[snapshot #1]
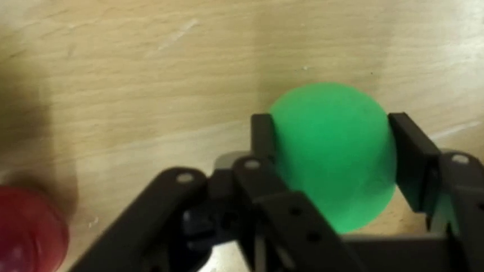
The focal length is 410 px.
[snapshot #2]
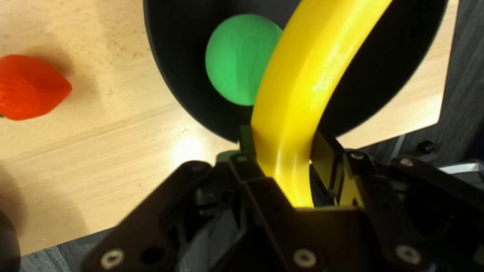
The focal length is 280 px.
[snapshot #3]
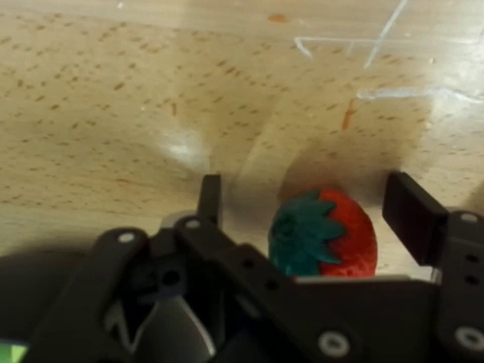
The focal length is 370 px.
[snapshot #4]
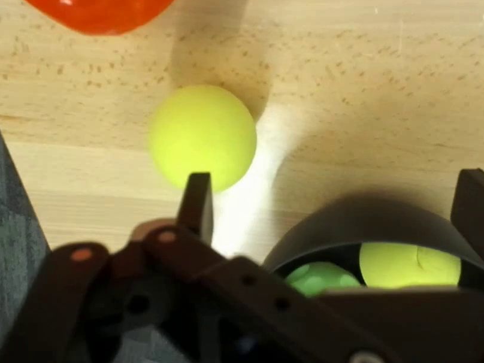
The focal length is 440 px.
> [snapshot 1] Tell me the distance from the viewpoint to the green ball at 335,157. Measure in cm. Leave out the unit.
14.0
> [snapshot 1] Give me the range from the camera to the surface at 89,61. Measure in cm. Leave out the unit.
18.1
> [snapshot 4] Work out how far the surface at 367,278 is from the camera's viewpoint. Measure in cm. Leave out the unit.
26.1
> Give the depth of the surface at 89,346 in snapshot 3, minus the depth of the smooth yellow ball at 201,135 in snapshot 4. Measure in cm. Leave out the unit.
-14.1
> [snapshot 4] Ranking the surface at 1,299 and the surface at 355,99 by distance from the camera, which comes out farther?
surface at 1,299
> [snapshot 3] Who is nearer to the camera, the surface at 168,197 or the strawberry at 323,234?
strawberry at 323,234
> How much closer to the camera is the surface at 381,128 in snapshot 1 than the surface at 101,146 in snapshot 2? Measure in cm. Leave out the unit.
11.2
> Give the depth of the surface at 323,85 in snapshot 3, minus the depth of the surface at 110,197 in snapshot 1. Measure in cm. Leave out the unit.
-7.3
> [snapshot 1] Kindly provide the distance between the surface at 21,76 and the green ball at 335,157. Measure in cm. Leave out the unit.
13.6
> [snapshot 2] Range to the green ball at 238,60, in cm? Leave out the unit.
17.2
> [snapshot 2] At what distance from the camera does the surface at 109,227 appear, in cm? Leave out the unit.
32.1
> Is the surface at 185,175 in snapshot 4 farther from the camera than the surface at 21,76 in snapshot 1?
yes
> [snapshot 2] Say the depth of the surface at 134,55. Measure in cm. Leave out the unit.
21.4
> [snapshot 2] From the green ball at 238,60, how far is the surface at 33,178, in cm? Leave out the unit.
23.9
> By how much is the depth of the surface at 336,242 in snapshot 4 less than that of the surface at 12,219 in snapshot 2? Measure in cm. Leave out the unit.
7.2
